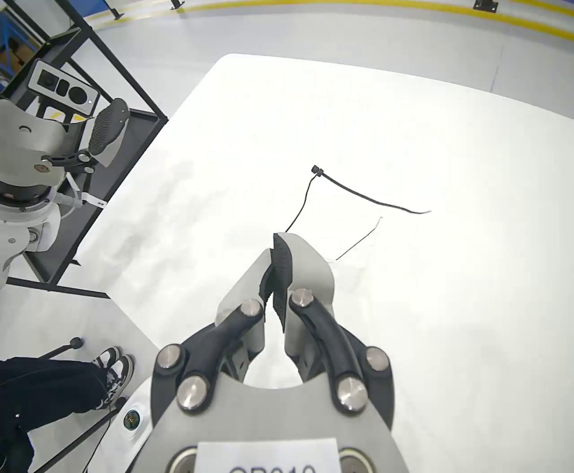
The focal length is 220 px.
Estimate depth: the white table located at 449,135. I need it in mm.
Around 307 millimetres.
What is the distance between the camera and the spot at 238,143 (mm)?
I'd estimate 412 millimetres.
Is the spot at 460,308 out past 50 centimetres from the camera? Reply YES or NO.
NO
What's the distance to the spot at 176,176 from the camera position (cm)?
Its depth is about 42.2 centimetres.
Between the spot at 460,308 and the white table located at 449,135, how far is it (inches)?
Around 9.7 inches, point to point.
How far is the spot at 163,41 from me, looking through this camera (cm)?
Approximately 192.6 centimetres.
